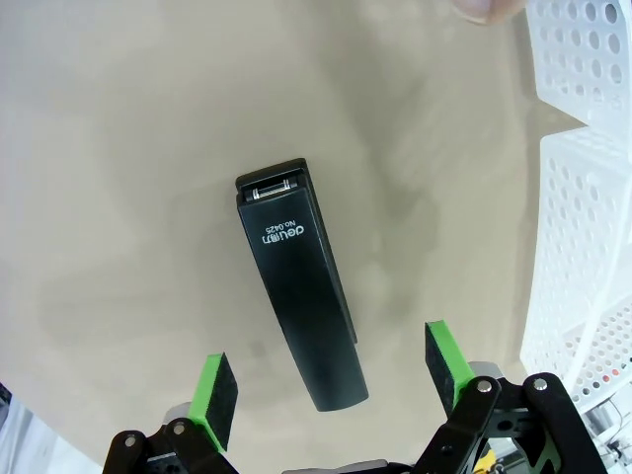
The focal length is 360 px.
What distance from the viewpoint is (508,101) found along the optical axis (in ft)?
0.501

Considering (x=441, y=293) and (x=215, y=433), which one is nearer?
(x=215, y=433)

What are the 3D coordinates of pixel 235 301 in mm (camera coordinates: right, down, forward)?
(-44, 32, 191)

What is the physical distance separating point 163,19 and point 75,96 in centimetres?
5.2

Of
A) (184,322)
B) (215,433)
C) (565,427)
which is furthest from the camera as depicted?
(184,322)

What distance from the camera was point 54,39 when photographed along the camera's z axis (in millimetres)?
108

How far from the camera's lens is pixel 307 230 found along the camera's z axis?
0.133 meters

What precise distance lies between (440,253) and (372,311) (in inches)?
2.07

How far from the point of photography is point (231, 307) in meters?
0.193

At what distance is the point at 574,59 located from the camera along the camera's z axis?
4.30 inches

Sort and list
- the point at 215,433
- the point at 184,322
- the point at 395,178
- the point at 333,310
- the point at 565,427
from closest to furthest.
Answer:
the point at 565,427 < the point at 215,433 < the point at 333,310 < the point at 395,178 < the point at 184,322

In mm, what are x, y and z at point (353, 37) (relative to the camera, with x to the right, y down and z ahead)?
(15, -86, 132)

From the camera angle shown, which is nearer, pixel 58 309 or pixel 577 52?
pixel 577 52

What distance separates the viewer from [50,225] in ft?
0.499

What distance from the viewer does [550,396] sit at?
0.082m

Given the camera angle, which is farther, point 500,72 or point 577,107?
point 500,72

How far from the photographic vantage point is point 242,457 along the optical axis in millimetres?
285

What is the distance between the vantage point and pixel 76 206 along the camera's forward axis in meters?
0.150

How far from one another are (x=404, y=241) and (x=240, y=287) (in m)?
0.091

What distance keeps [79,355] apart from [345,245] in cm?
19.3

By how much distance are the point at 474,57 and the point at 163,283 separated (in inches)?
7.61

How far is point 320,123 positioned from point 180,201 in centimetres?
7.3

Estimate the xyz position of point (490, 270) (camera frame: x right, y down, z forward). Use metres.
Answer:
(0.108, 0.017, 0.206)
